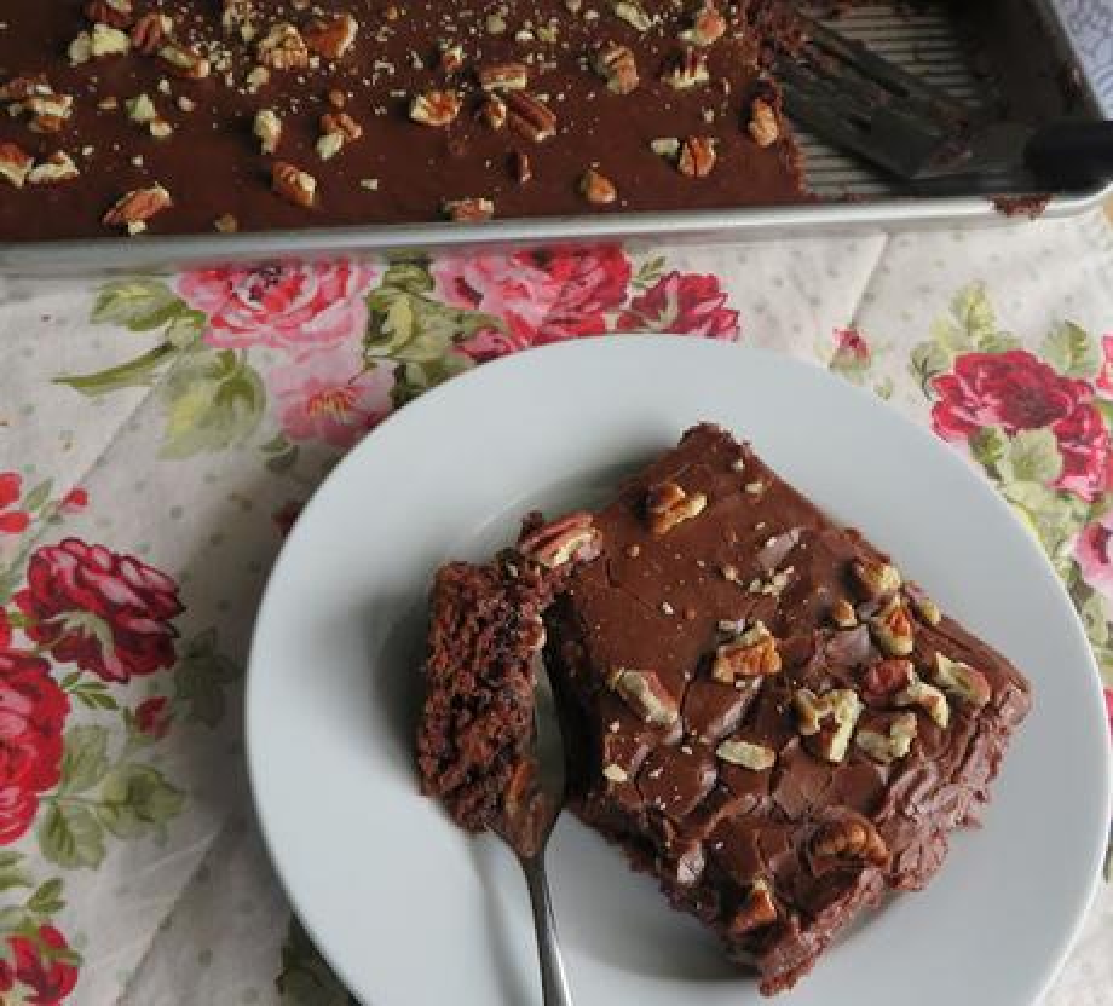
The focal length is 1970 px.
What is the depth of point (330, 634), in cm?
42.0
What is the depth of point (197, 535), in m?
0.46
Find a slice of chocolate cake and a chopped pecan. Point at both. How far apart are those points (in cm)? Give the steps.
Slice of chocolate cake: pixel (724, 697), depth ≈ 40.9 cm
Chopped pecan: pixel (562, 540), depth ≈ 41.8 cm
Gap in the image plane ≈ 4.7 cm
Depth gap = 41.8 - 40.9 = 0.9 cm
Distance = sqrt(gap in the image plane^2 + depth gap^2) = sqrt(4.7^2 + 0.9^2) = 4.8 cm
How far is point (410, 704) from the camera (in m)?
0.42
